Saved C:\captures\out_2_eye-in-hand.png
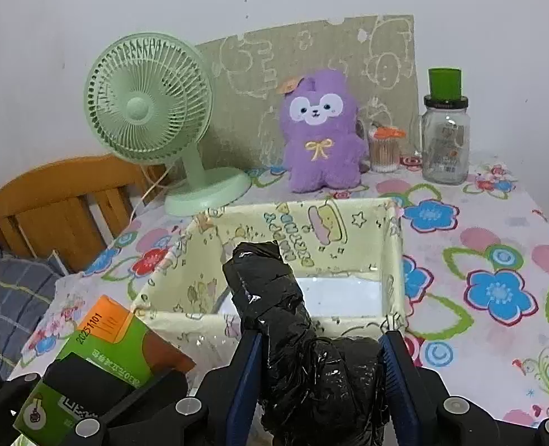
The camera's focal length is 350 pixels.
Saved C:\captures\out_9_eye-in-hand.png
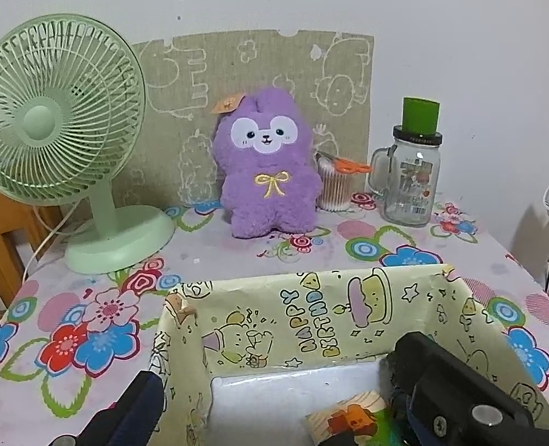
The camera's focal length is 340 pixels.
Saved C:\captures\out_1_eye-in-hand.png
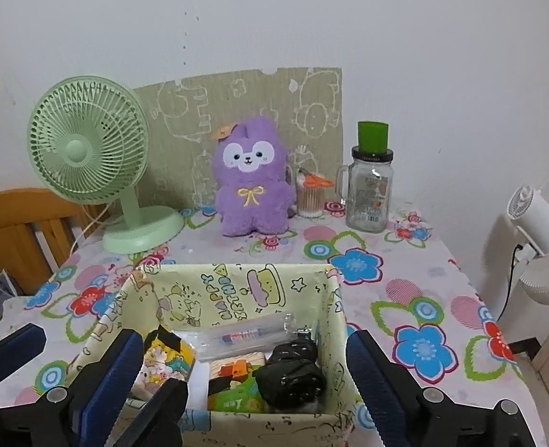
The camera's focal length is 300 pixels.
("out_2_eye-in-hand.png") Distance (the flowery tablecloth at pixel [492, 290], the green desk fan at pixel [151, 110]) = 49.4 centimeters
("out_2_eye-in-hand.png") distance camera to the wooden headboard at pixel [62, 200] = 86.1 centimeters
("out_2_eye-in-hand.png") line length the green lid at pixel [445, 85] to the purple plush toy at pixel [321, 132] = 21.2 centimeters
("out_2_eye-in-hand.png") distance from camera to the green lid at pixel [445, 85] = 43.8 centimeters
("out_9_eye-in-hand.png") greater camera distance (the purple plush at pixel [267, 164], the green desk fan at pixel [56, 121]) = the purple plush
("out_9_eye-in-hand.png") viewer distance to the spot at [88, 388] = 23.4 centimeters
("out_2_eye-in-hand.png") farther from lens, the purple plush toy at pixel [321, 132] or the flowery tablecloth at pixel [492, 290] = the purple plush toy
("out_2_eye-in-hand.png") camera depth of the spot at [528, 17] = 42.6 centimeters
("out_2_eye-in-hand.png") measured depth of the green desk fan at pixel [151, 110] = 46.4 centimeters
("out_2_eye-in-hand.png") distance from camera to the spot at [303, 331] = 11.9 centimeters
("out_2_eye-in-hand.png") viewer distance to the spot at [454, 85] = 43.1 centimeters
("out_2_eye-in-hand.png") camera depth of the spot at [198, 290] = 32.0 centimeters
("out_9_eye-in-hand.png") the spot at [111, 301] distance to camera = 33.9 centimeters
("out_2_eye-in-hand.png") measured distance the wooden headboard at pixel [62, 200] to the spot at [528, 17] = 120.0 centimeters
